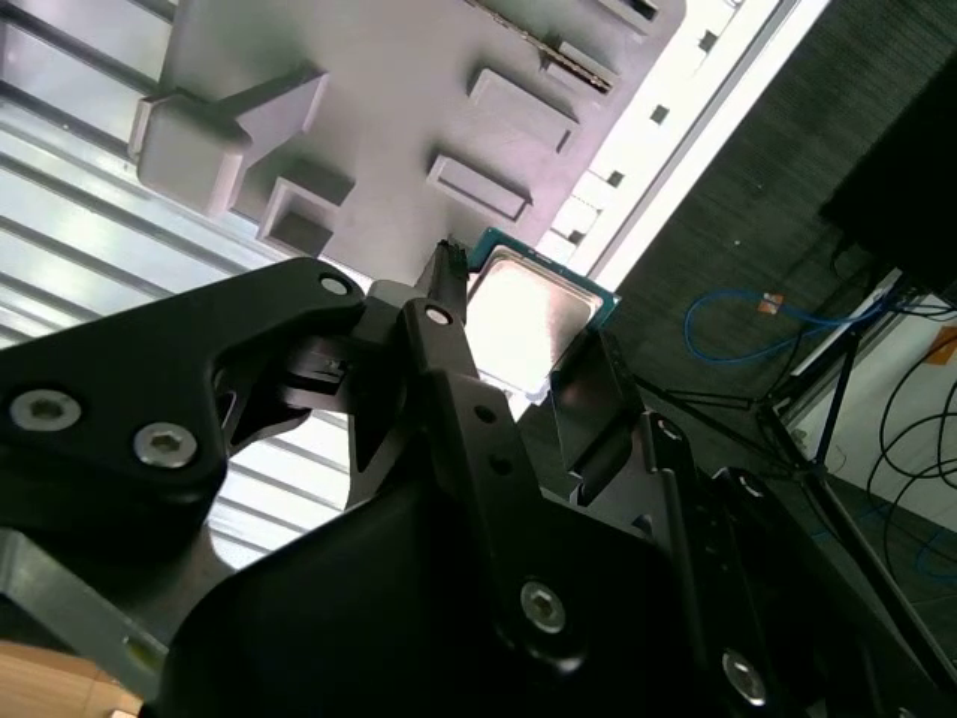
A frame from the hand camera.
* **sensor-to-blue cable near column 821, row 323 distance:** 129.6 cm.
